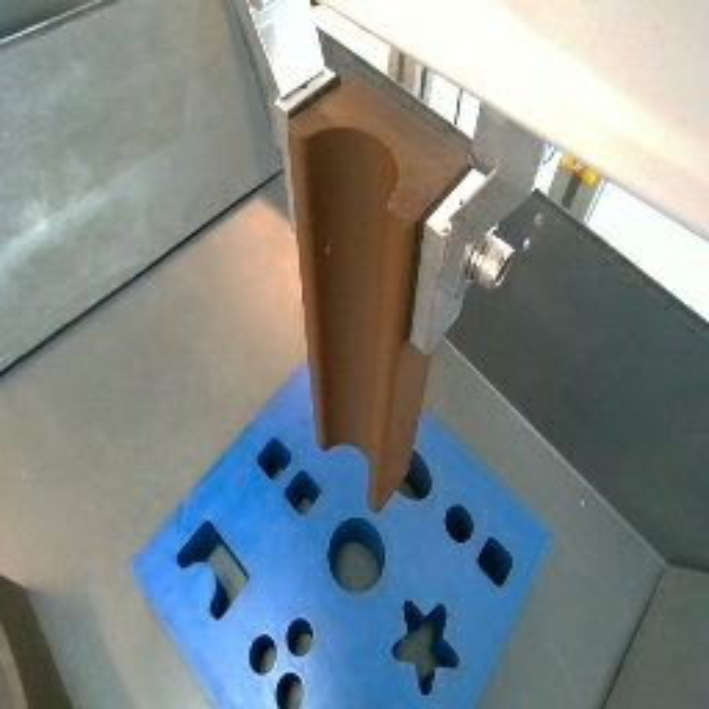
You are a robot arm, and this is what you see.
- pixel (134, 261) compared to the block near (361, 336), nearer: block near (361, 336)
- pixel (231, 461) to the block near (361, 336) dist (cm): 22
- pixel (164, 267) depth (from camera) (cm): 51
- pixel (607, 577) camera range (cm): 38
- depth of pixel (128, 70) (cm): 47
